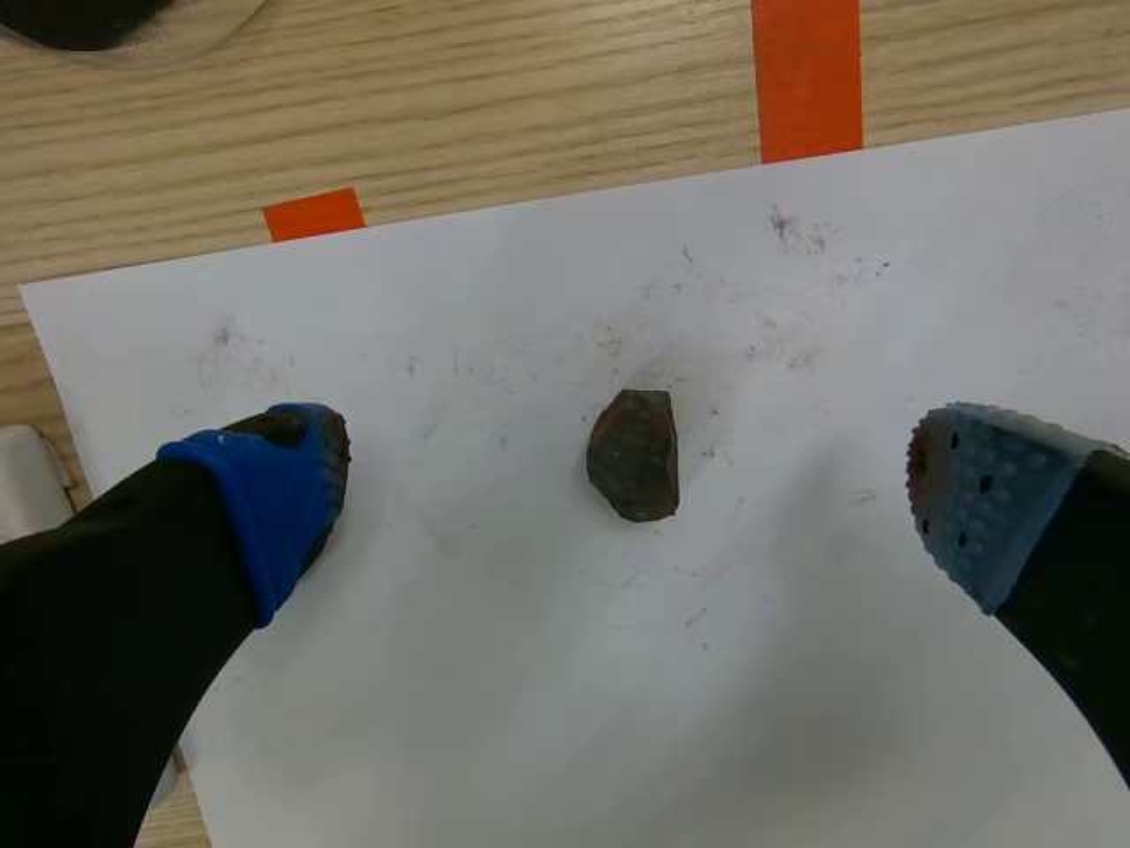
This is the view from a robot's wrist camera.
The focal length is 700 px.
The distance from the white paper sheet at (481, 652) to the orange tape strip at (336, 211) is 108 mm.
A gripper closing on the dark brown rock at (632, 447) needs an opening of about 19 mm.
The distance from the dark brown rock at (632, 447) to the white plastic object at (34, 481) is 133 mm.
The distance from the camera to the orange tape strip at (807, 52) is 133 mm.
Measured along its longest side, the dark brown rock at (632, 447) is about 27 mm.
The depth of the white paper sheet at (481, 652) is 172 mm.
